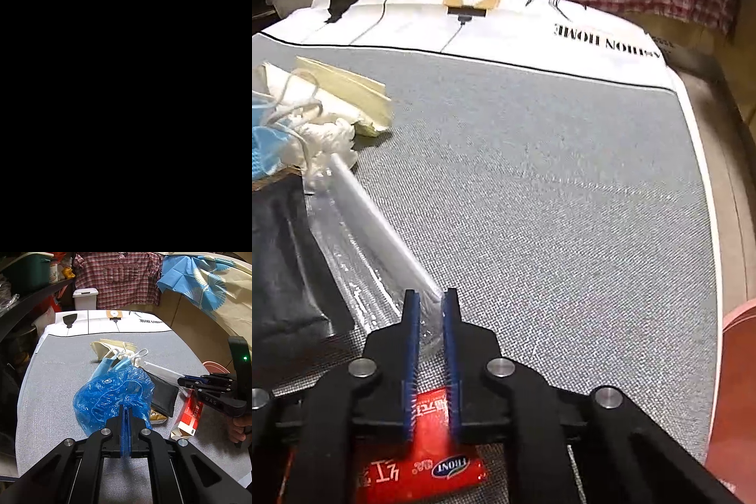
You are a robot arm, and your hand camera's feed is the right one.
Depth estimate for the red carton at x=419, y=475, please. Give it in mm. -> approximately 86 millimetres
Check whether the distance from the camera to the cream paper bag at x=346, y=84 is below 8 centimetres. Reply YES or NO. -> NO
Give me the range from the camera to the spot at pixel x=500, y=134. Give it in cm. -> approximately 20.2 centimetres
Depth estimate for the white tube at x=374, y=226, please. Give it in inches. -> approximately 5.5 inches
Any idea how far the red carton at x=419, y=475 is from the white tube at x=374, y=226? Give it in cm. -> approximately 10.0 centimetres
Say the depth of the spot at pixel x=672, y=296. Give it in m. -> approximately 0.145 metres
